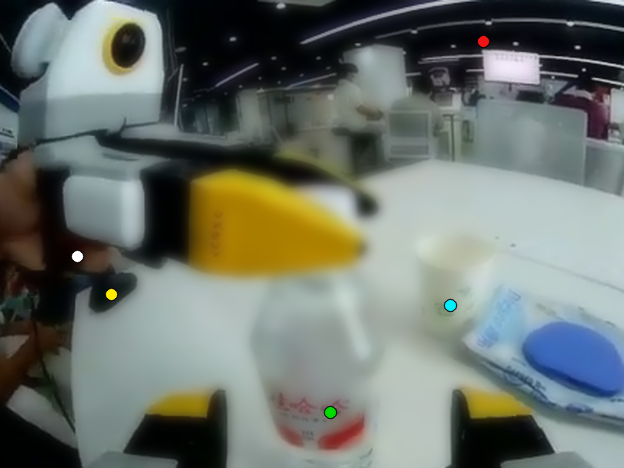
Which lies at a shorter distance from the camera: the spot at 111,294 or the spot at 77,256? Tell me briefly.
The nearer one is the spot at 77,256.

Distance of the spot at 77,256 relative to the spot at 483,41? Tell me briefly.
approx 639.9 centimeters

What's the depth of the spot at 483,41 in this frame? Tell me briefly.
420.7 centimeters.

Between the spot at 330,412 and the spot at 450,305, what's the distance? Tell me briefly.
approx 18.1 centimeters

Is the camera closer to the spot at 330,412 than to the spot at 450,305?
yes

